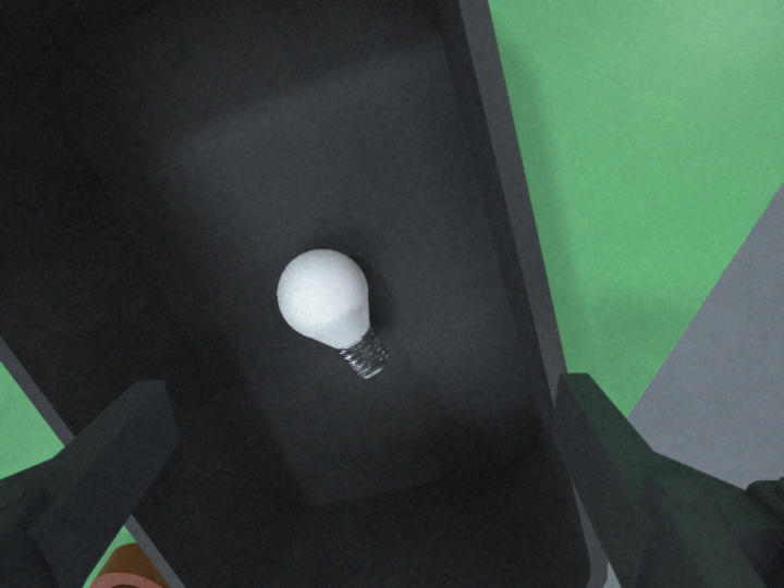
<question>If the hand keeps moving straight where it points, how far until the fingertips are level with the point at [629, 196]? [cm] Digits only.</question>
<answer>10.3</answer>
<question>What is the two-direction offset between the gripper axis and the bin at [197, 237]? [cm]</question>
<answer>7.8 to the left, 0.6 up</answer>
<question>How far to the side of the end effector does the point at [629, 196] lie? [cm]</question>
<answer>9.8 to the right</answer>
<question>What lateral offset separates the roll of tape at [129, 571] from the gripper's fingertips? [cm]</question>
<answer>14.6 to the left</answer>
<question>Still short of the bulb after the jaws advance 3 cm straight ahead? Return a boolean.</question>
<answer>True</answer>
